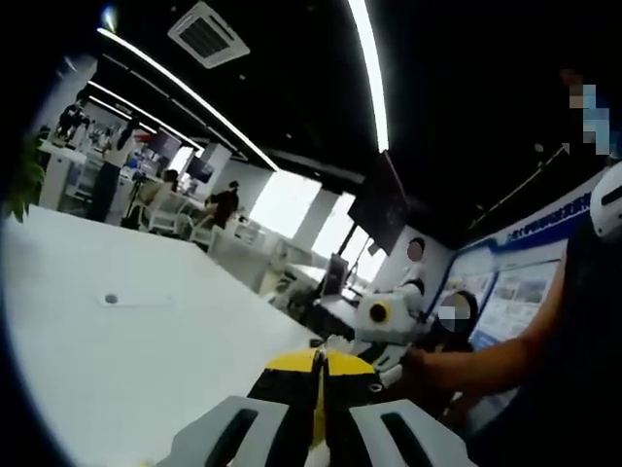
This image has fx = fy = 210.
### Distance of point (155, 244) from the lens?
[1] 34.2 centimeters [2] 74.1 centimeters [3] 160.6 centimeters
2

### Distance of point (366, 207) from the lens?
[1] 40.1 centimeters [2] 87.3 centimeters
2

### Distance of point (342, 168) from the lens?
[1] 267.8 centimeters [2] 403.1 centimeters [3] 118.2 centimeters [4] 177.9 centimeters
2

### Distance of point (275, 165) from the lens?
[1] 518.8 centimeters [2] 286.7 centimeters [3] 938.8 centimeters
1

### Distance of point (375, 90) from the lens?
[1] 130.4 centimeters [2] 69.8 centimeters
1

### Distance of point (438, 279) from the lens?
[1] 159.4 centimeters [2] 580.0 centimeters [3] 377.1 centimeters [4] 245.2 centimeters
3

